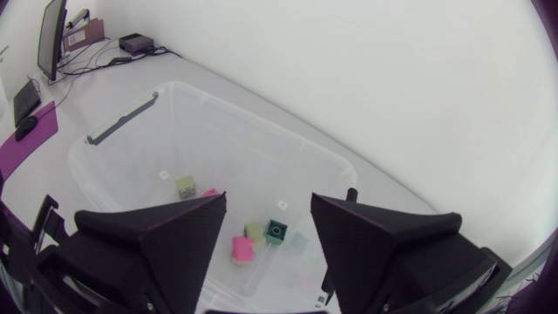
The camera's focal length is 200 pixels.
nearer the camera? the point at (361,215) or the point at (412,78)
Reply in plain English.
Answer: It looks like the point at (361,215) is nearer.
How far is it from the point at (361,215) over to the point at (220,159), in inches? Reply in plain English.
Answer: Around 9.7 inches.
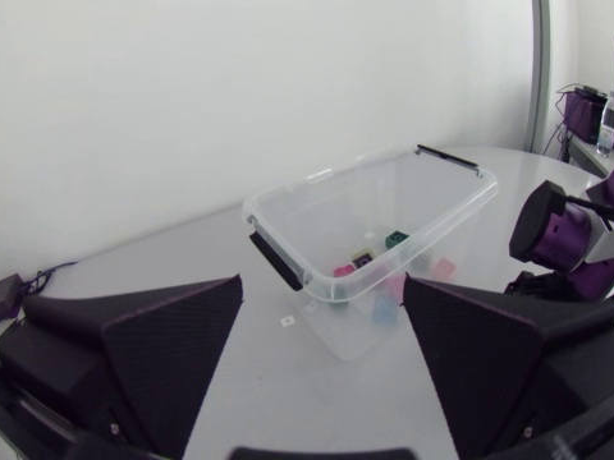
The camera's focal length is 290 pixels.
nearer the camera? the container at (307,203) or the point at (536,93)
Reply in plain English.
Answer: It looks like the container at (307,203) is nearer.
How far is it from the point at (259,309) over to the container at (307,203), in inches? Reply in plain English.
Answer: Around 7.0 inches.
